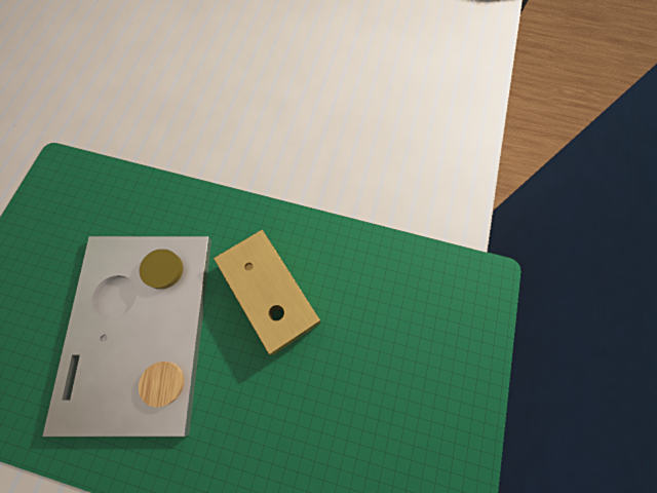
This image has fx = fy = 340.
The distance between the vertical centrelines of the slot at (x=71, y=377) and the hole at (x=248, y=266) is 8.4 inches.
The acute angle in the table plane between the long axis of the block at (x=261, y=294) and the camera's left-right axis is 57 deg.
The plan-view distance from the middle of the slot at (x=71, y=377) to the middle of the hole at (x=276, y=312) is 8.8 inches.
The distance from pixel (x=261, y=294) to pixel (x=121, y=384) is 6.7 inches.
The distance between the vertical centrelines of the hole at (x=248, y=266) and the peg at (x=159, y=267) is 4.0 inches.
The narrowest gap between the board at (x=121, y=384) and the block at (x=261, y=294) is 0.6 inches.
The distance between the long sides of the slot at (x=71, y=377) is 0.3 inches.
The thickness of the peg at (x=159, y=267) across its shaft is 1.8 inches.
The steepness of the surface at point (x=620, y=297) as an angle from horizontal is 90 deg.
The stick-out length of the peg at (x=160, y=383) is 0.3 inches.
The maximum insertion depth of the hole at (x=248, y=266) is 0.3 inches.
